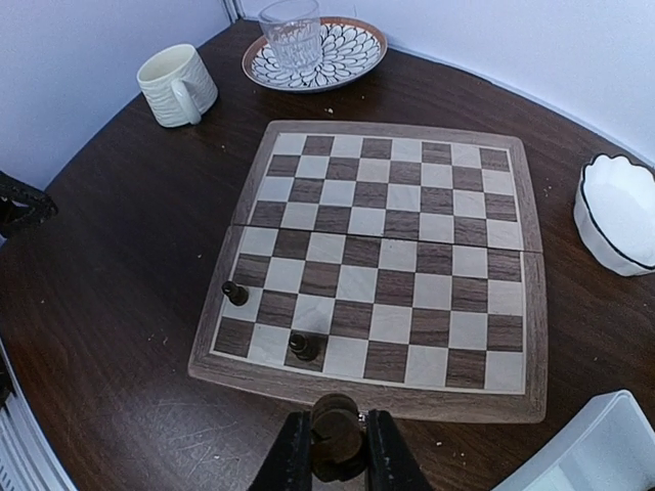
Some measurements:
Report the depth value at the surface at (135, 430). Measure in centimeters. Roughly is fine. Roughly 26cm.
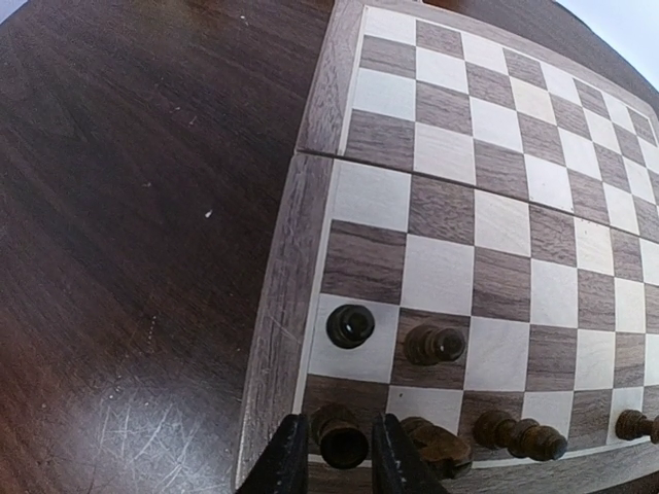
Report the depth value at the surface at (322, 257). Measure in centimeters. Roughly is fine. Roughly 13cm.
